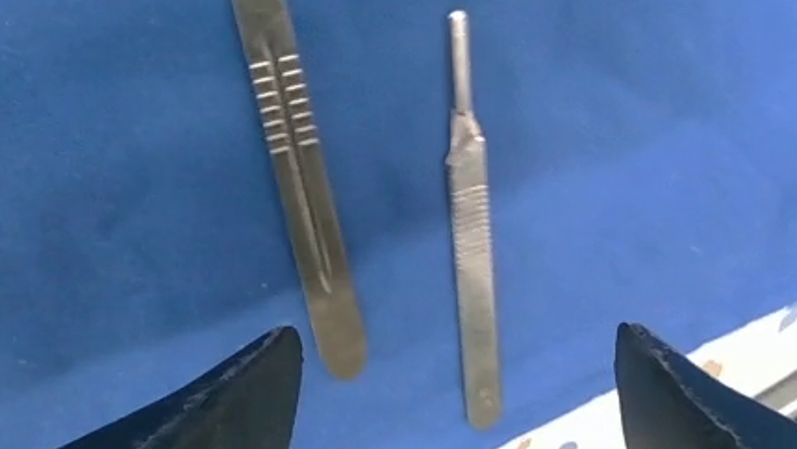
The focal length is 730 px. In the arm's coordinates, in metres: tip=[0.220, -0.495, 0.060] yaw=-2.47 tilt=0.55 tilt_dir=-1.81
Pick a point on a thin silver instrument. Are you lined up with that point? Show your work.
Thin silver instrument: at (258, 4)
Going straight down, the gripper lands at: (402, 253)
Gap right in the image: about -0.026 m
Gap up in the image: about 0.064 m
Image right, in the arm's axes = (cos(yaw), sin(yaw)) = (cos(-2.47), sin(-2.47)) = (-0.783, -0.622)
Image up, in the arm's axes = (-sin(yaw), cos(yaw)) = (0.622, -0.783)
Move = gap right * image right + gap up * image up = -0.026 * (-0.783, -0.622) + 0.064 * (0.622, -0.783) = (0.060, -0.034) m
Goal = tip + move = (0.220, -0.495) + (0.060, -0.034) = (0.280, -0.529) m
Length of the move = sqrt(0.060^2 + (-0.034)^2) = 0.069 m
Lined up (within 0.02 m)? 0.069 >= 0.02, so no
